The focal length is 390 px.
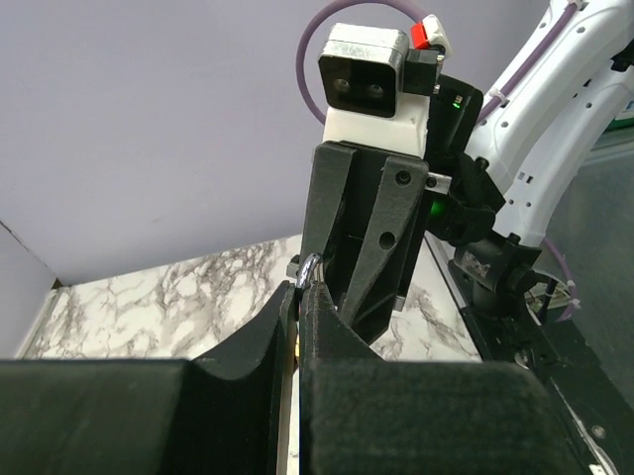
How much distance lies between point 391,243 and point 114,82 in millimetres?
570

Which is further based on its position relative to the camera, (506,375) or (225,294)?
(225,294)

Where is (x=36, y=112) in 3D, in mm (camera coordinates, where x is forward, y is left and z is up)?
(594, 441, 202)

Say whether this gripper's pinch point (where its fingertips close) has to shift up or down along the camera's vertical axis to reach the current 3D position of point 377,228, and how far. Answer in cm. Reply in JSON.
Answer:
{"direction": "up", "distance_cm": 2.6}

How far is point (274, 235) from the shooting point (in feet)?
2.62

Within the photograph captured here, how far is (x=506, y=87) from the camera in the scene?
337mm

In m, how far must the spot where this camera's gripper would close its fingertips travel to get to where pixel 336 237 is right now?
0.07

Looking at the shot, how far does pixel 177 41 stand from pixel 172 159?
195mm

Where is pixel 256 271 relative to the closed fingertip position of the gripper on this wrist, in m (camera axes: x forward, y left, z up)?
(0.548, 0.109, -0.033)

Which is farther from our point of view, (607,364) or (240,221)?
(240,221)

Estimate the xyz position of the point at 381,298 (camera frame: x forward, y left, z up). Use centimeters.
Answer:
(21.4, -3.4, -3.1)

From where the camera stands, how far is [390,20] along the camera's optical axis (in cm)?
56.6

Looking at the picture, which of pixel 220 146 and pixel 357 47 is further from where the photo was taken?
pixel 220 146

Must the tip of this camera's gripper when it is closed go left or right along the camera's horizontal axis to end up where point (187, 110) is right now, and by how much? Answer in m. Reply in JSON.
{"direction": "left", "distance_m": 0.205}

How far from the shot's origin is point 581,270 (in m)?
0.56

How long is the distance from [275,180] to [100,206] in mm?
330

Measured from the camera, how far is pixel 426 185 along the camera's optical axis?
0.692 ft

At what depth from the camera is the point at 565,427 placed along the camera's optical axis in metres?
0.42

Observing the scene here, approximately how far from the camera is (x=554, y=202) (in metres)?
0.41

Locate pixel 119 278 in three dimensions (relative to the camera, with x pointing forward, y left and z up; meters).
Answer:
(0.759, 0.396, -0.070)

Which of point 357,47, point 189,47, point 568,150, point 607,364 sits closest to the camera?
point 357,47

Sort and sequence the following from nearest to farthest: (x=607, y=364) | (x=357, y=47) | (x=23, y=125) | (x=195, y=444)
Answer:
(x=195, y=444) < (x=357, y=47) < (x=607, y=364) < (x=23, y=125)

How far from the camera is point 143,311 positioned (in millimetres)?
680

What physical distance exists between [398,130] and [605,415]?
0.42 m

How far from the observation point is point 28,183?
26.43 inches

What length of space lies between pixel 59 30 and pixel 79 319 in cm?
47.0

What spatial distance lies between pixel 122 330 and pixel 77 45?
17.46 inches
